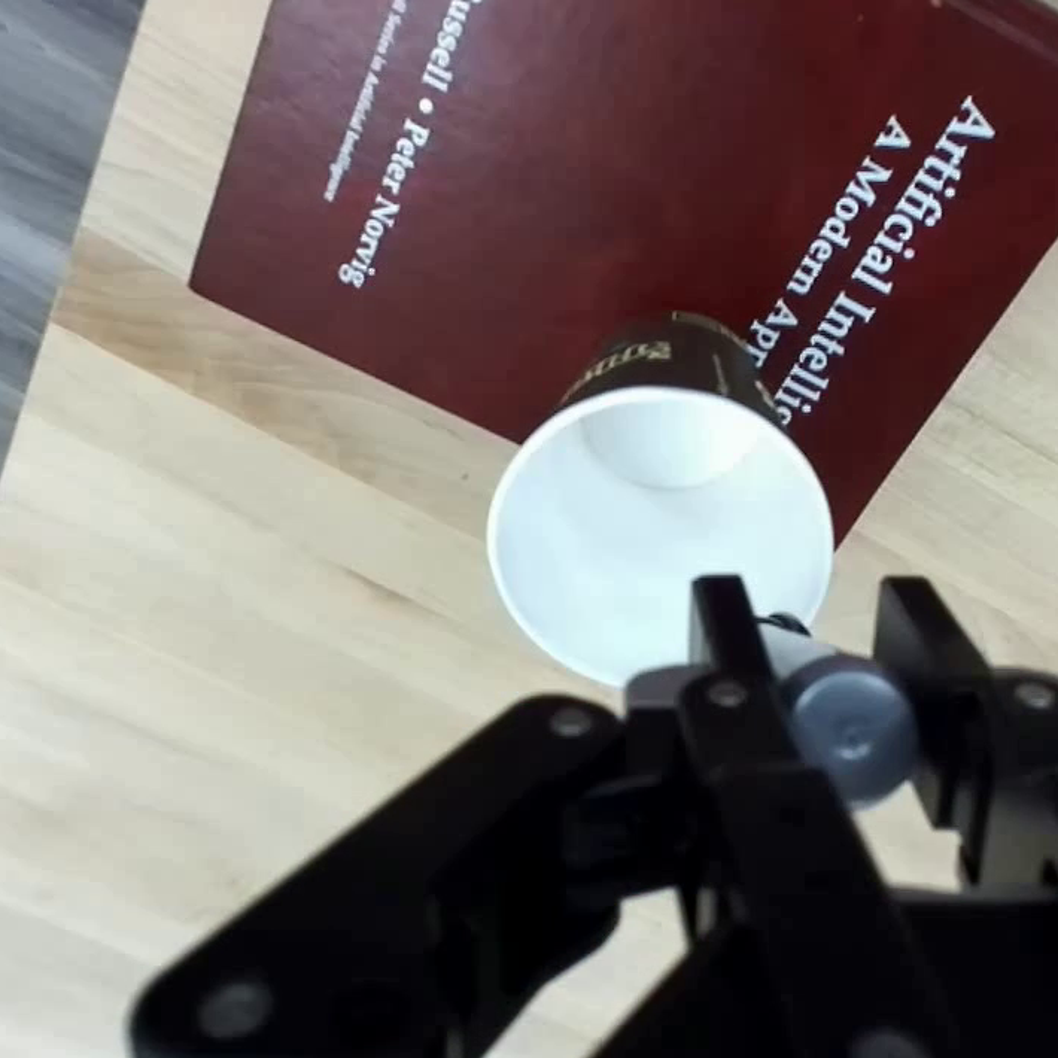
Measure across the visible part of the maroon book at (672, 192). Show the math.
Actual size ≈ 24.5 cm
Edge pixels: (253, 72), (1017, 291)
Size in the image = √((1017 − 253)² + (291 − 72)²) = 795 px
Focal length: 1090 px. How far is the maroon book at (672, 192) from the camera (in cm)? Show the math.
Depth = focal length × actual size ÷ size in the image = 1090 × 24.5 ÷ 795 = 33.6 cm
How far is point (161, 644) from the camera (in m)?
0.49
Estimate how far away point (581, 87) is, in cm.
32.6
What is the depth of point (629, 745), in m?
0.12
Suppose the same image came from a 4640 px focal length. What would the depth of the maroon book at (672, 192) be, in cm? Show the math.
Depth = focal length × actual size ÷ size in the image = 4640 × 24.5 ÷ 795 = 143.0 cm
